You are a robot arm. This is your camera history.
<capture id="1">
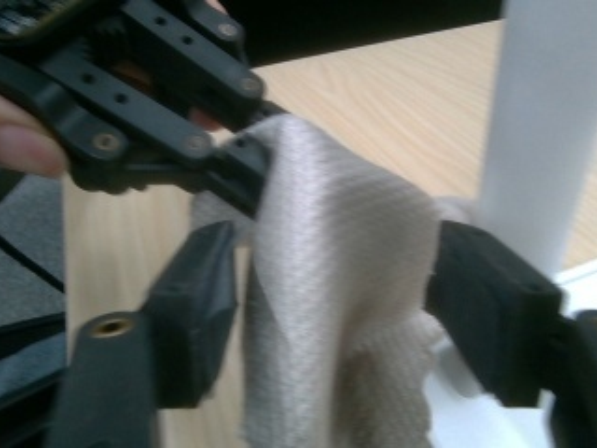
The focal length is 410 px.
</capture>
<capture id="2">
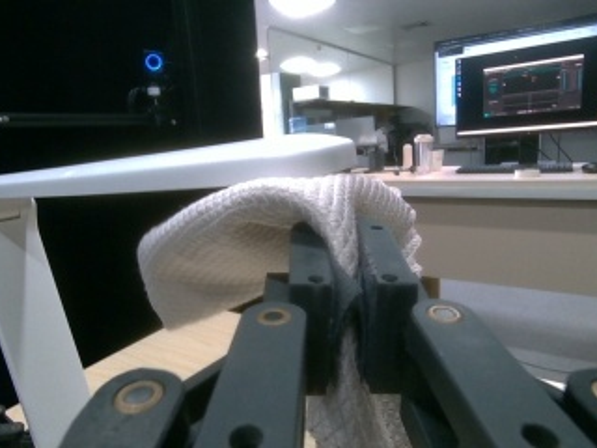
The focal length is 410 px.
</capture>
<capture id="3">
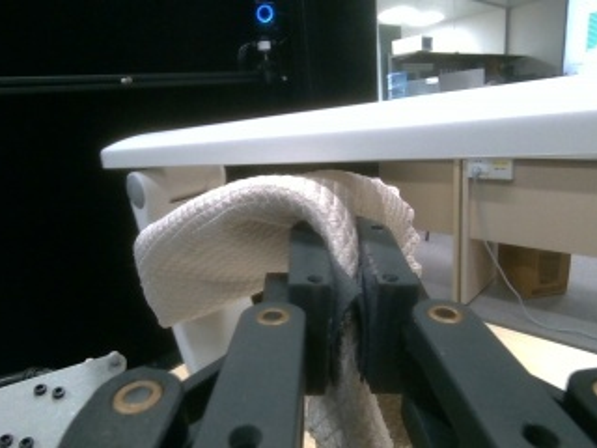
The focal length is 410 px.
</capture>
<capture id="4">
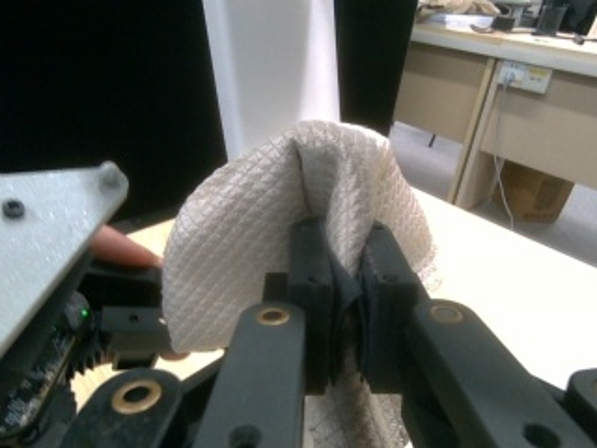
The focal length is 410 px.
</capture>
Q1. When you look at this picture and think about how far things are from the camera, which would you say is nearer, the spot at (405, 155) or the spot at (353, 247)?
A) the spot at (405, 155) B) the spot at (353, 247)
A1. B

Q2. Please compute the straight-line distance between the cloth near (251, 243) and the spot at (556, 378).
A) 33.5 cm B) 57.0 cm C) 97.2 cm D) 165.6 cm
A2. A

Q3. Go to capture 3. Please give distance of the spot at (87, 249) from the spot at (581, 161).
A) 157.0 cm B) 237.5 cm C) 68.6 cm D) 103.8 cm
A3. A

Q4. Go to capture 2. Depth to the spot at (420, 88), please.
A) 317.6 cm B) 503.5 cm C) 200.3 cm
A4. B

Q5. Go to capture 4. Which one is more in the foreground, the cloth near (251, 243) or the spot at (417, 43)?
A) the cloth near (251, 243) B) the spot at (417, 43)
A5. A

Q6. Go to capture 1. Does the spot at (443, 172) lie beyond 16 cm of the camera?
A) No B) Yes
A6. B

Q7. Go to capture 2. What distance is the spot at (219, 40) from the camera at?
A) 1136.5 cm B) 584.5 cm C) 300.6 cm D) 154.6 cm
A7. D

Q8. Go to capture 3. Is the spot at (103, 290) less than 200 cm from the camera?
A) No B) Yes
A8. B

